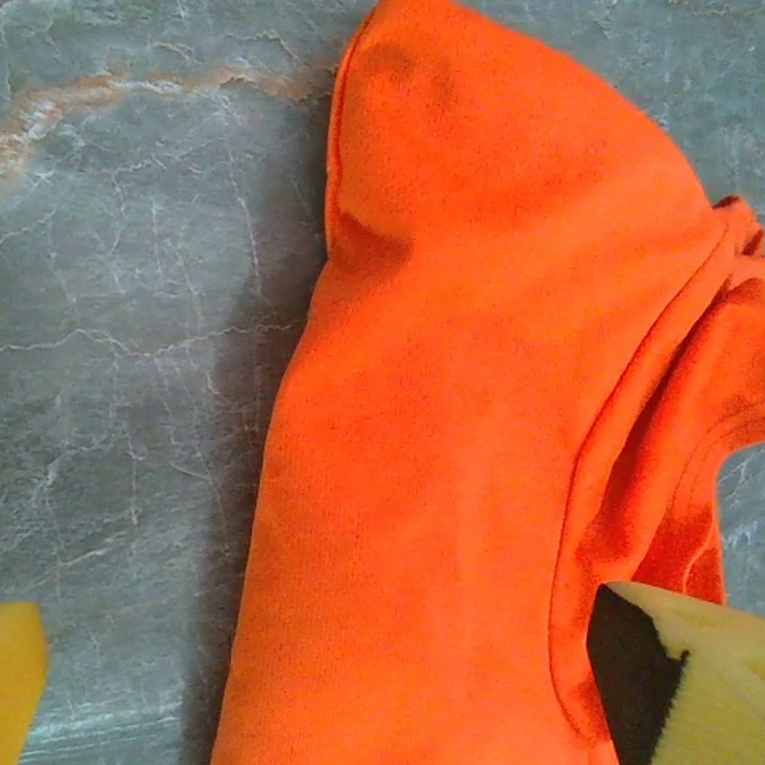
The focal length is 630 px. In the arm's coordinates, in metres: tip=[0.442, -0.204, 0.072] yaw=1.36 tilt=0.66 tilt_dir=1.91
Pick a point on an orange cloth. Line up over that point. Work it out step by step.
Orange cloth: pixel (542, 349)
Going straight down, the gripper lands at: (181, 516)
Error right in the image: about 0.094 m
Error up in the image: about 0.032 m
Image right, in the arm's axes = (cos(yaw), sin(yaw)) = (cos(1.36), sin(1.36)) = (0.209, 0.978)
Image up, in the arm's axes = (-sin(yaw), cos(yaw)) = (-0.978, 0.209)
Move = error right * image right + error up * image up = 0.094 * (0.209, 0.978) + 0.032 * (-0.978, 0.209) = (-0.012, 0.099) m
New position = tip + move = (0.442, -0.204) + (-0.012, 0.099) = (0.430, -0.105) m
Distance to move = sqrt((-0.012)^2 + 0.099^2) = 0.100 m
Lined up before moving (within 0.02 m)? 0.100 >= 0.02, so no
